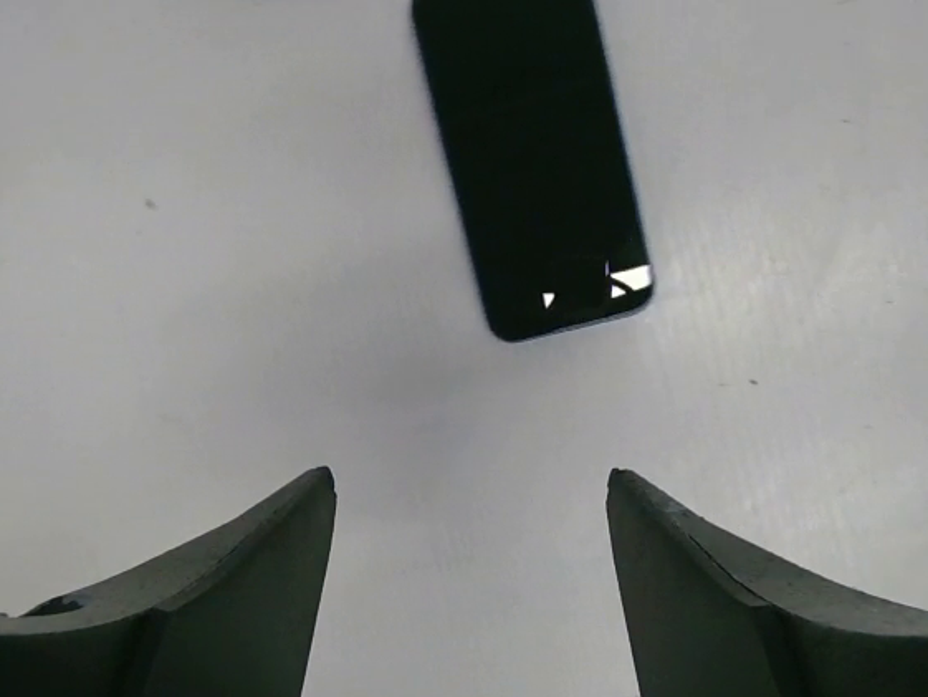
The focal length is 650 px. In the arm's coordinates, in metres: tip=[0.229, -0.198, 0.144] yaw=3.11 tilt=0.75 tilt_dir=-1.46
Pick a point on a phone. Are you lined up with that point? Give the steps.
Phone: pixel (515, 67)
Spot straight below the gripper: (514, 405)
Gap right in the image ≈ -0.001 m
Gap up in the image ≈ 0.135 m
Image right, in the arm's axes = (cos(yaw), sin(yaw)) = (cos(3.11), sin(3.11)) = (-1.000, 0.032)
Image up, in the arm's axes = (-sin(yaw), cos(yaw)) = (-0.032, -1.000)
Move = gap right × image right + gap up × image up = -0.001 × (-1.000, 0.032) + 0.135 × (-0.032, -1.000) = (-0.003, -0.135) m
Goal = tip + move = (0.229, -0.198) + (-0.003, -0.135) = (0.226, -0.333) m
Distance to move = √((-0.003)² + (-0.135)²) = 0.135 m
Lined up (within 0.02 m)? 0.135 ≥ 0.02, so no
